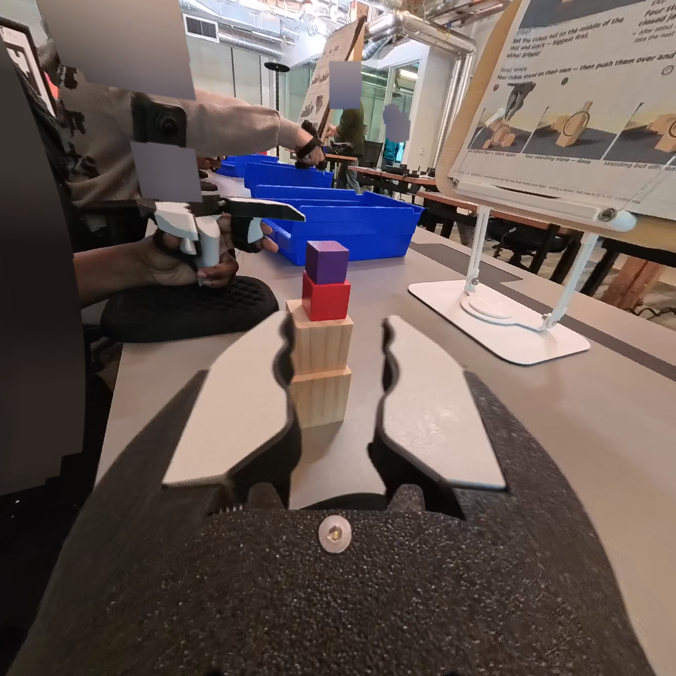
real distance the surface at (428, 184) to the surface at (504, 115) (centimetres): 228
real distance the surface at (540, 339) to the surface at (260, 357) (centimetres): 40
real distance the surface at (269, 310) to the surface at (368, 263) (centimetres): 29
